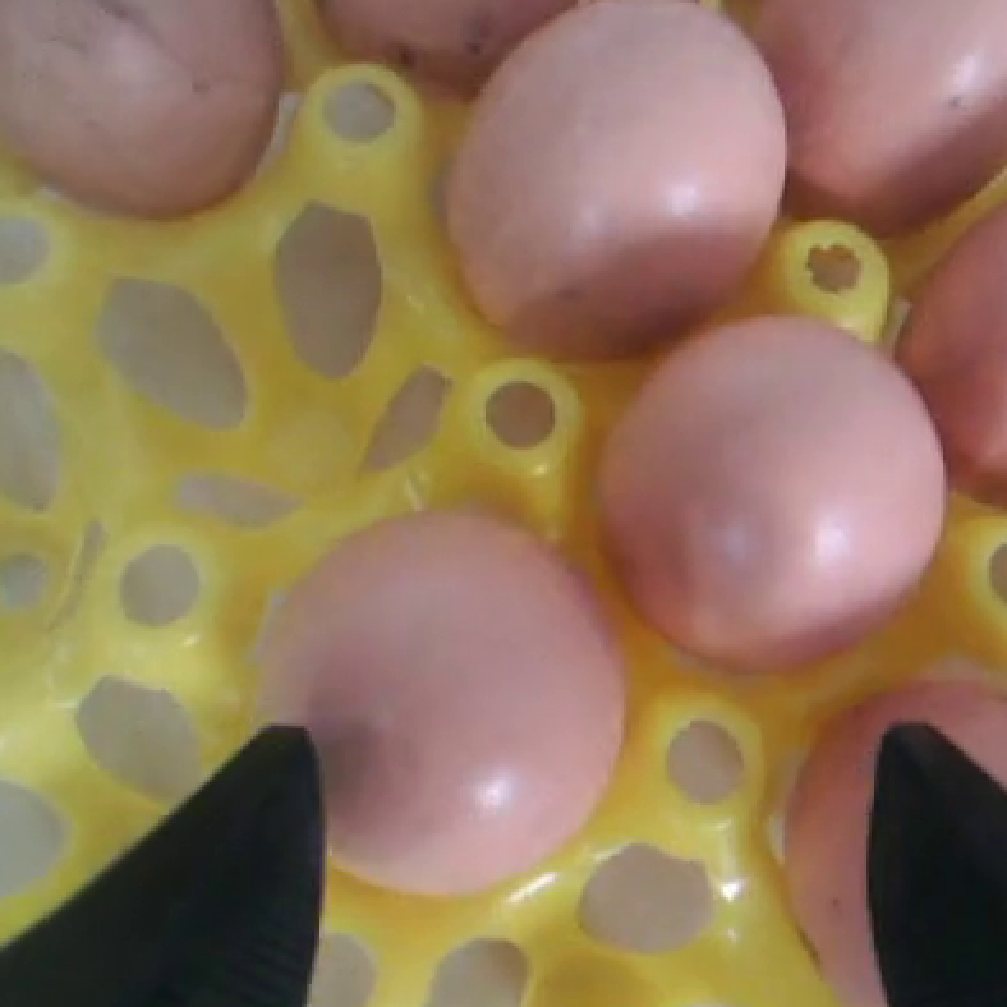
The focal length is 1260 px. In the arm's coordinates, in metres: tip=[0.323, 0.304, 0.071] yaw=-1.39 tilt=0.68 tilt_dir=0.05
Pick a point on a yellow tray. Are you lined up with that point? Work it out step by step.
Yellow tray: at (126, 586)
Spot straight below the gripper: (594, 819)
Offset right in the picture: about -0.054 m
Offset up in the picture: about 0.027 m
Picture right, in the arm's axes = (cos(yaw), sin(yaw)) = (cos(-1.39), sin(-1.39)) = (0.180, -0.984)
Picture up, in the arm's axes = (-sin(yaw), cos(yaw)) = (0.984, 0.180)
Move = offset right * picture right + offset up * picture up = -0.054 * (0.180, -0.984) + 0.027 * (0.984, 0.180) = (0.017, 0.058) m
Goal = tip + move = (0.323, 0.304) + (0.017, 0.058) = (0.340, 0.362) m
Distance to move = sqrt(0.017^2 + 0.058^2) = 0.060 m
Lined up (within 0.02 m)? 0.060 >= 0.02, so no
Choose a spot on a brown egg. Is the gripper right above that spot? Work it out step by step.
Brown egg: at (614, 185)
Spot straight below the gripper: (594, 819)
Offset right in the picture: about 0.000 m
Offset up in the picture: about 0.072 m
Picture right, in the arm's axes = (cos(yaw), sin(yaw)) = (cos(-1.39), sin(-1.39)) = (0.180, -0.984)
Picture up, in the arm's axes = (-sin(yaw), cos(yaw)) = (0.984, 0.180)
Move = offset right * picture right + offset up * picture up = 0.000 * (0.180, -0.984) + 0.072 * (0.984, 0.180) = (0.071, 0.013) m
Goal = tip + move = (0.323, 0.304) + (0.071, 0.013) = (0.394, 0.317) m
Distance to move = sqrt(0.071^2 + 0.013^2) = 0.072 m
Lined up (within 0.02 m)? 0.072 >= 0.02, so no
